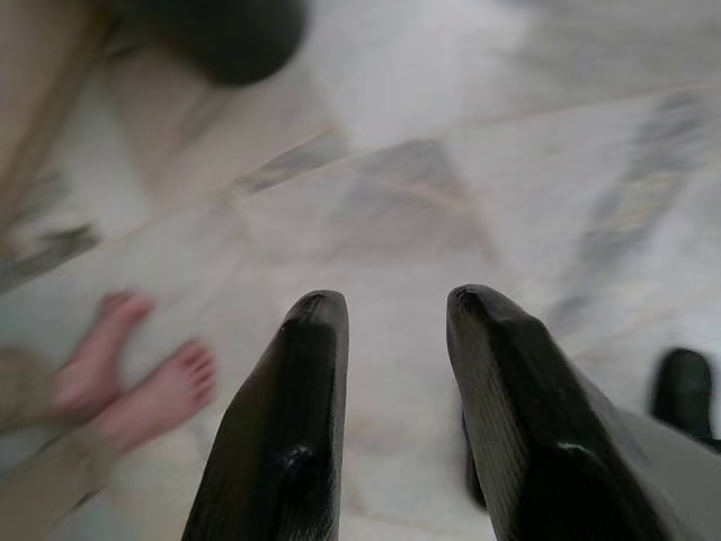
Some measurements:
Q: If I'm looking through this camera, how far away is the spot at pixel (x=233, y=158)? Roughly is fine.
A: The estimated depth of the spot at pixel (x=233, y=158) from the camera is 773 mm.
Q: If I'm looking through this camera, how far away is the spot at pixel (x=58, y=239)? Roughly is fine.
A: The estimated depth of the spot at pixel (x=58, y=239) from the camera is 815 mm.
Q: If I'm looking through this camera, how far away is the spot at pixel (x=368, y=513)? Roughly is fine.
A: The estimated depth of the spot at pixel (x=368, y=513) from the camera is 635 mm.
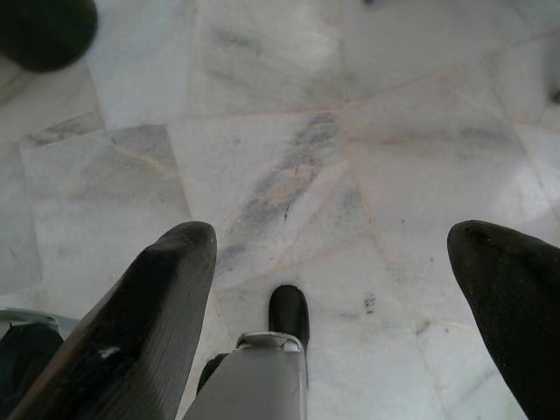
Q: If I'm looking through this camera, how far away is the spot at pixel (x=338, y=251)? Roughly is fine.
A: The estimated depth of the spot at pixel (x=338, y=251) from the camera is 655 mm.
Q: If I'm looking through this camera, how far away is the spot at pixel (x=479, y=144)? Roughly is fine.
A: The estimated depth of the spot at pixel (x=479, y=144) from the camera is 681 mm.
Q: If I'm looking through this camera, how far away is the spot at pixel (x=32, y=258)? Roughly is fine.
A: The estimated depth of the spot at pixel (x=32, y=258) from the camera is 724 mm.
